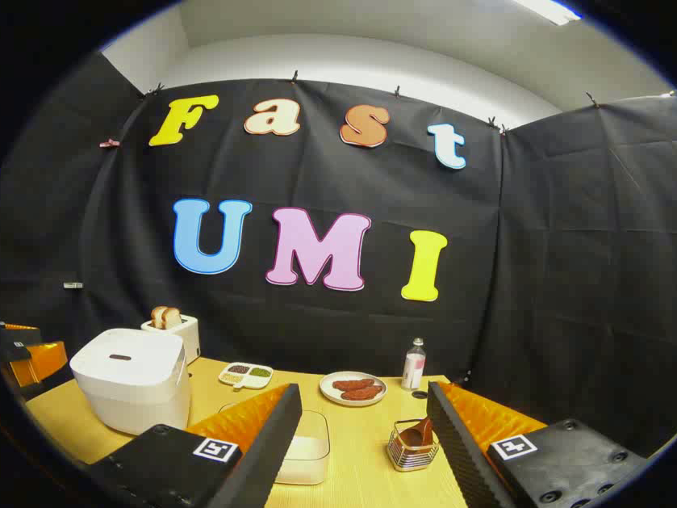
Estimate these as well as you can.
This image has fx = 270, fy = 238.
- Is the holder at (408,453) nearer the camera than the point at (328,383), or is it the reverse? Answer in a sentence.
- The holder at (408,453) is closest.
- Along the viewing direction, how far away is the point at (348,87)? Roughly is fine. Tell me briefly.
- Depth: 1.06 m.
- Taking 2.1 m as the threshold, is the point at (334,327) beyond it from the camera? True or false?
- false
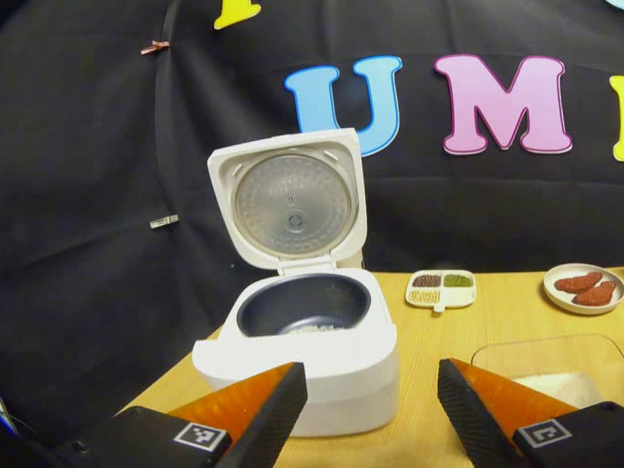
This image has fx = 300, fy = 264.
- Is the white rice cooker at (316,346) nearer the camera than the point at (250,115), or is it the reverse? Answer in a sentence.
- The white rice cooker at (316,346) is closest.
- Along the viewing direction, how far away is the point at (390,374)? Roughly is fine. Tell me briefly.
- Depth: 0.26 m.
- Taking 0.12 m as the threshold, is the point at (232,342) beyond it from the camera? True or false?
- true
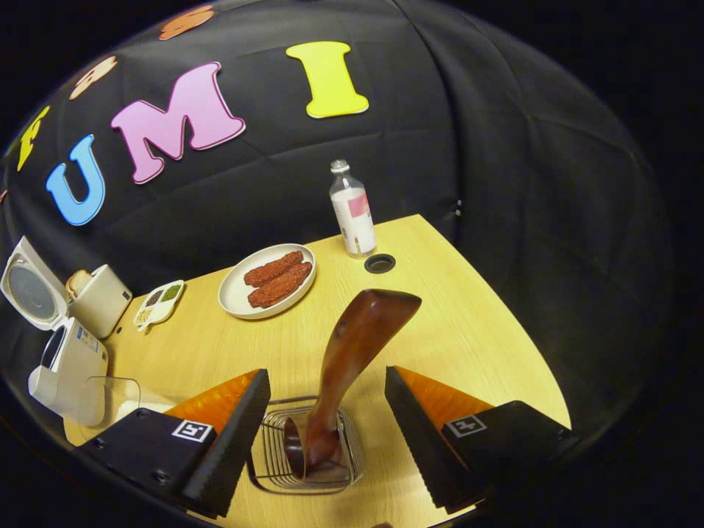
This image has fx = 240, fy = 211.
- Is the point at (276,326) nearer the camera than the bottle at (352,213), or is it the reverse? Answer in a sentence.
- The point at (276,326) is closest.
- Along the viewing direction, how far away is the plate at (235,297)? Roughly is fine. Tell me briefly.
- Depth: 0.42 m.
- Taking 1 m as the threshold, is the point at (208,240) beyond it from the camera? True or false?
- false
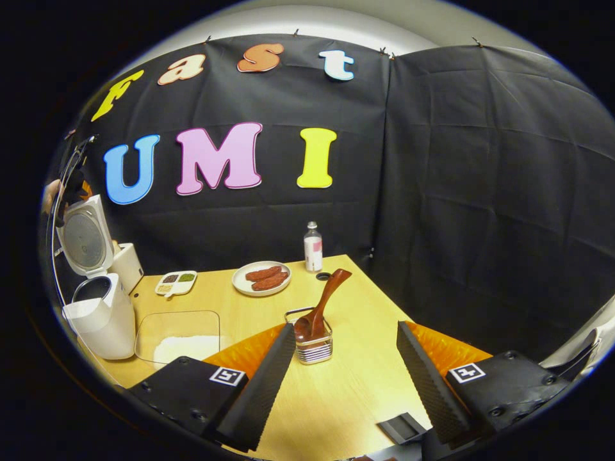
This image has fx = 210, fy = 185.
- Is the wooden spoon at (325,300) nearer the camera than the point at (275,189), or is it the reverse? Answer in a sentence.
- The wooden spoon at (325,300) is closest.
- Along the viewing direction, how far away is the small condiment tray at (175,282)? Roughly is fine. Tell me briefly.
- Depth: 0.64 m.
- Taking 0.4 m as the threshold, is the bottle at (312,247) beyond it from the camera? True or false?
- true
